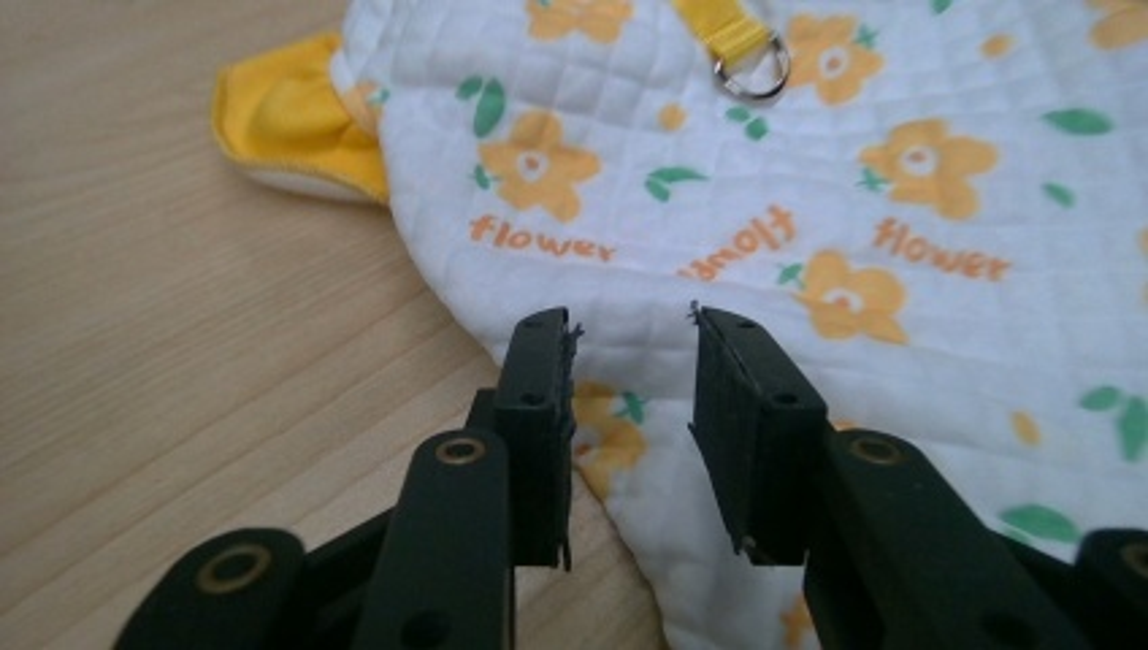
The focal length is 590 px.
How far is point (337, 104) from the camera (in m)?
0.150
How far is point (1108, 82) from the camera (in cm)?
14.7
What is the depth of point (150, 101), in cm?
17.1
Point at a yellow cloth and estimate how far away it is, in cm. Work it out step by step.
Pixel: (288, 131)
Endpoints: (232, 158), (353, 117)
Apparent span = √((353 − 232)² + (158 − 117)²) = 128 px
True span ≈ 3.2 cm
Distance from the camera = focal length × true span / apparent span = 590 × 3.2 / 128 = 14.8 cm
